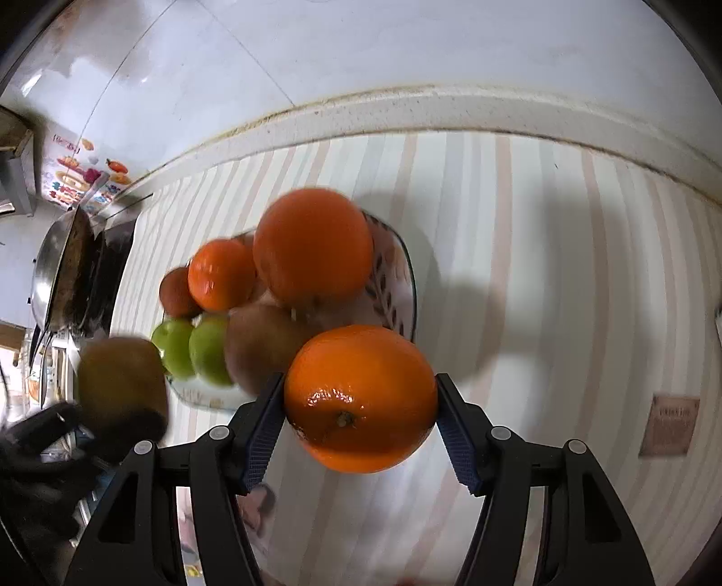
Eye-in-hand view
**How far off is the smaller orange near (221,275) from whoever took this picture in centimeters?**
19.8cm

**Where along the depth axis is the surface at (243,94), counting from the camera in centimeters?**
21.2cm

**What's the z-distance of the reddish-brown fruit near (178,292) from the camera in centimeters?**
21.7cm

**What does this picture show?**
A black gripper holds a shiny orange fruit above a striped surface, next to a plate of assorted fruit.

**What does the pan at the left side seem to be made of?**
Metal

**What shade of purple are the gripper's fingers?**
They're black, not purple.

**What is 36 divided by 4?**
Nine

